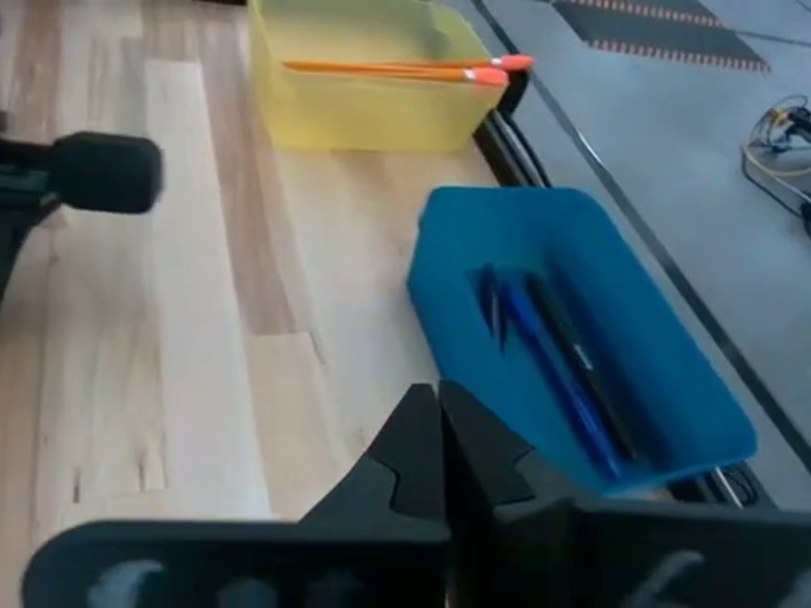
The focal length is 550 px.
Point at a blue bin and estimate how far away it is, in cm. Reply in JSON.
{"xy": [539, 230], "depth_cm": 37.8}
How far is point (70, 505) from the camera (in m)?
0.231
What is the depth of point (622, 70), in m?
2.765
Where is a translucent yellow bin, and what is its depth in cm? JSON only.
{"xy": [326, 110], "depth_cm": 39.0}
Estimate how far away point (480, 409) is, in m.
0.090
